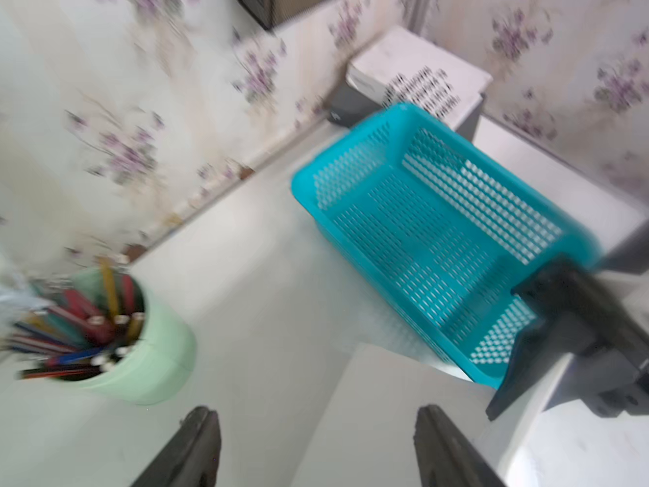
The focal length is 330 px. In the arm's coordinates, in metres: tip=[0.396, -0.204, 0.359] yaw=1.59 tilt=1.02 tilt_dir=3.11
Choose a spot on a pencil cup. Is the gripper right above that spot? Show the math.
Pencil cup: pixel (140, 351)
Where the gripper would land: (297, 444)
Gap right in the picture ≈ -0.147 m
Gap up in the picture ≈ 0.066 m
Picture right, in the arm's axes = (cos(yaw), sin(yaw)) = (cos(1.59), sin(1.59)) = (-0.019, 1.000)
Picture up, in the arm's axes = (-sin(yaw), cos(yaw)) = (-1.000, -0.019)
Move = gap right · picture right + gap up · picture up = -0.147 · (-0.019, 1.000) + 0.066 · (-1.000, -0.019) = (-0.063, -0.148) m
Target = tip + move = (0.396, -0.204) + (-0.063, -0.148) = (0.333, -0.352) m
Distance to move = √((-0.063)² + (-0.148)²) = 0.161 m
Lined up (within 0.02 m)? 0.161 ≥ 0.02, so no
